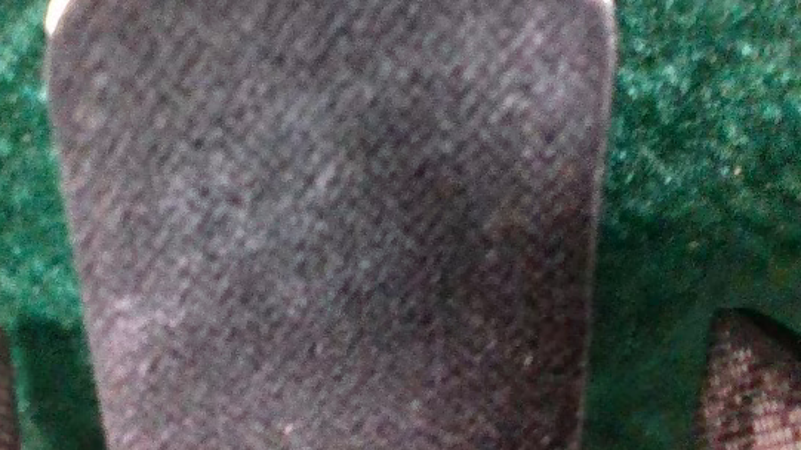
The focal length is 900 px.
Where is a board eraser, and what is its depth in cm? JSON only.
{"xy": [327, 181], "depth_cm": 8.7}
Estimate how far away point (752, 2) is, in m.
0.113
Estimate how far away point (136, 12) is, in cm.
8.1
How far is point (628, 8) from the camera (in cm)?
11.3
